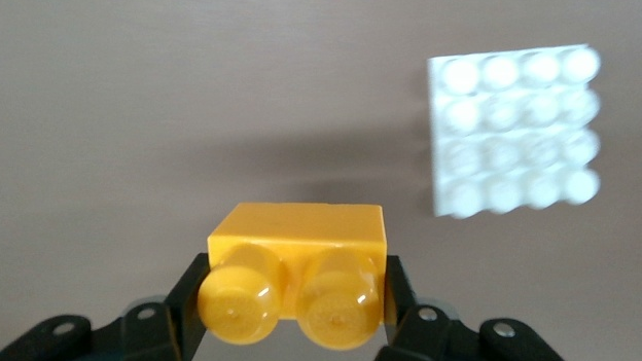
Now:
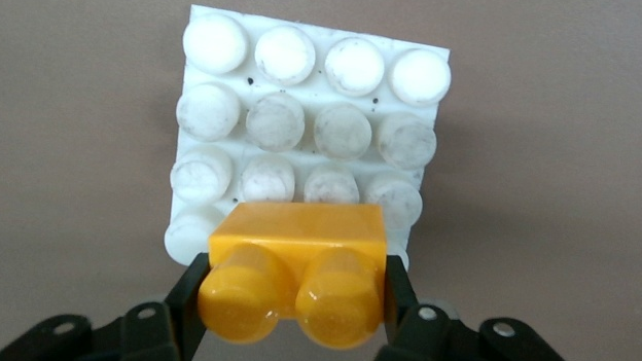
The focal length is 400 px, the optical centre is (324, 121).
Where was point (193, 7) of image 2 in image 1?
[432, 58]
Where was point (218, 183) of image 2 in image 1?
[477, 160]
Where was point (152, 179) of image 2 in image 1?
[421, 172]
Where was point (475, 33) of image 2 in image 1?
[599, 30]
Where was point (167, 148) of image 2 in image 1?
[427, 150]
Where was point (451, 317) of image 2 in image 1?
on the gripper
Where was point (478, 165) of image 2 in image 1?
[619, 111]
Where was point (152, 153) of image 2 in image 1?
[419, 155]
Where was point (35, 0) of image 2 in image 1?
[338, 78]
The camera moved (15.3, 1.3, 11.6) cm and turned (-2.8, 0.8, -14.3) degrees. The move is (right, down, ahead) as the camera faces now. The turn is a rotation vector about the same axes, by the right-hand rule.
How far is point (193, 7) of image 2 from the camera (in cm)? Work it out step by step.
Same point in image 1: (432, 58)
Lens distortion: small
With the camera's turn undone = (432, 58) rotated by (2.8, -0.8, 14.3) degrees = (442, 66)
Shift in x = 442 - 193 = 249 px
Pixels from centre = 442 - 324 = 118 px
Depth = (focal length * move right - pixels from centre * move ahead) / shift = (400 * 15.3 - 118 * 11.6) / 249 = (6120 - 1368.8) / 249 = 4751.2 / 249 = 19.1 cm
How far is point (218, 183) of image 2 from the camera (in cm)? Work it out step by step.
Same point in image 1: (477, 160)
Lens distortion: small
With the camera's turn undone = (477, 160) rotated by (2.8, -0.8, 14.3) degrees = (458, 176)
Shift in x = 458 - 218 = 240 px
Pixels from centre = 458 - 324 = 134 px
Depth = (focal length * move right - pixels from centre * move ahead) / shift = (400 * 15.3 - 134 * 11.6) / 240 = (6120 - 1554.4) / 240 = 4565.6 / 240 = 19.0 cm
